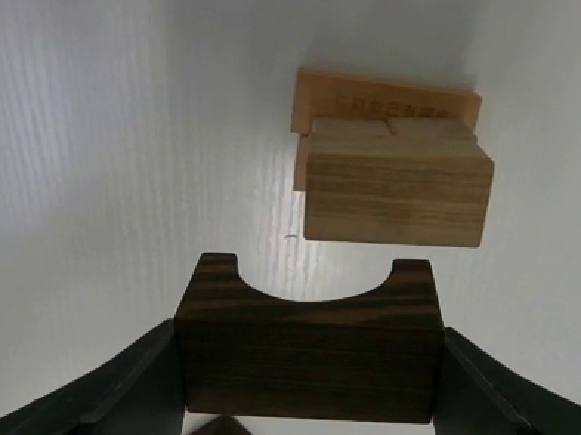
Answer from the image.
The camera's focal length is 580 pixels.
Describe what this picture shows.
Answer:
A gripper holds a dark wooden block with a curved cutout above a pale surface, where several lighter wooden blocks sit together, one with printed characters on it.
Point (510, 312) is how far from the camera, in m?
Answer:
0.284 metres.
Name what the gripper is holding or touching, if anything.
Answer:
A dark wooden block with a curved cutout
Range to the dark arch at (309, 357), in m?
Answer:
0.127 metres.
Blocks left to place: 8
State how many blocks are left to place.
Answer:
There are 8 blocks left to place.
